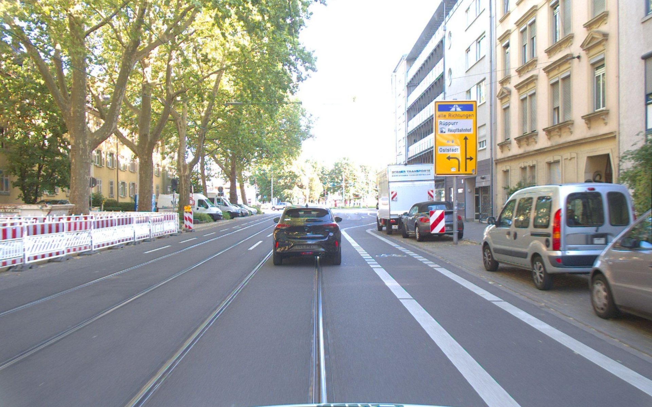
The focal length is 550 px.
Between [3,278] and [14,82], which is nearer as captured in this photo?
[3,278]

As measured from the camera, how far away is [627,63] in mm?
18640

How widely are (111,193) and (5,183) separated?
66.3 ft

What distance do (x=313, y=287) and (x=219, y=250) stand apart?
29.1ft

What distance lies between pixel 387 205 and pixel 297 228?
13.9 metres

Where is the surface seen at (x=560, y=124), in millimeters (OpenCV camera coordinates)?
(9851, -3087, 23550)

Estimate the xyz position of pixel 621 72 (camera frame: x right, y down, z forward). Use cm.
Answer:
(1004, -422, 1896)

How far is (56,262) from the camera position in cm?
1519

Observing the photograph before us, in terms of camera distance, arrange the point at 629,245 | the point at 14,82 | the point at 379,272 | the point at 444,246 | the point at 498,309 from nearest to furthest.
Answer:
the point at 629,245 < the point at 498,309 < the point at 379,272 < the point at 444,246 < the point at 14,82

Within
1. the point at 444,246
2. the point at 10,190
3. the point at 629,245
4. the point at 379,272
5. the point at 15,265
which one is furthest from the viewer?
the point at 10,190

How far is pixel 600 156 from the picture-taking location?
21462 mm

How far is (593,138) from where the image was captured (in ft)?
68.1

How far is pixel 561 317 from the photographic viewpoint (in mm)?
7472

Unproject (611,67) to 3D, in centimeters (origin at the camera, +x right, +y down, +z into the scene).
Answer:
(1008, -455, 1971)

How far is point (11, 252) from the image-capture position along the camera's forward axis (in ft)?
50.4

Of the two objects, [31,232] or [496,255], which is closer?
[496,255]

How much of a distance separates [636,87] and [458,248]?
311 inches

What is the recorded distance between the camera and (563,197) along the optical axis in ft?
30.3

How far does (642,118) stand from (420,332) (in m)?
15.0

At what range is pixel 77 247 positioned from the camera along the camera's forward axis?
655 inches

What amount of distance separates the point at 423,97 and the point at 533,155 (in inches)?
1235

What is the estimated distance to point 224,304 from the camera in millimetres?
8392
